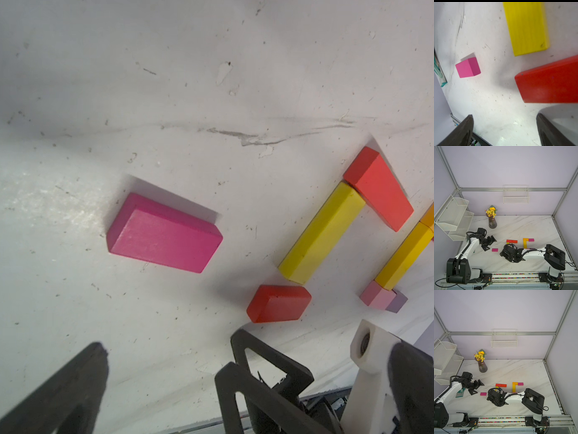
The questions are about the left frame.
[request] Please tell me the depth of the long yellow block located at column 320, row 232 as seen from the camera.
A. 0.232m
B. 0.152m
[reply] A. 0.232m
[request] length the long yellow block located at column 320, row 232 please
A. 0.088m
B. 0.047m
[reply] A. 0.088m
